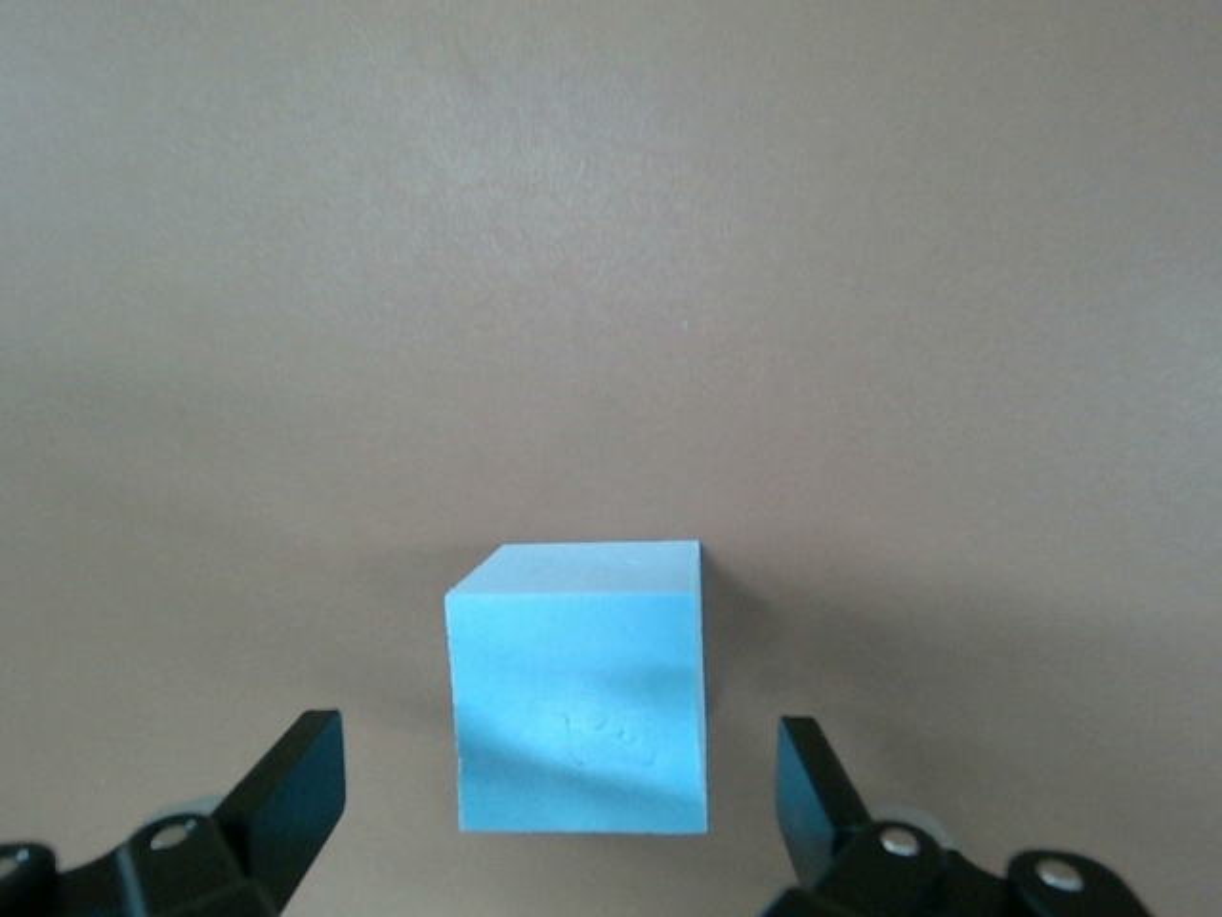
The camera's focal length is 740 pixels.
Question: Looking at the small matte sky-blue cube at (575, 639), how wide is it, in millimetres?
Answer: Roughly 57 millimetres

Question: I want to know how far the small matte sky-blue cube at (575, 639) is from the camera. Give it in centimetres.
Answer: Roughly 17 centimetres

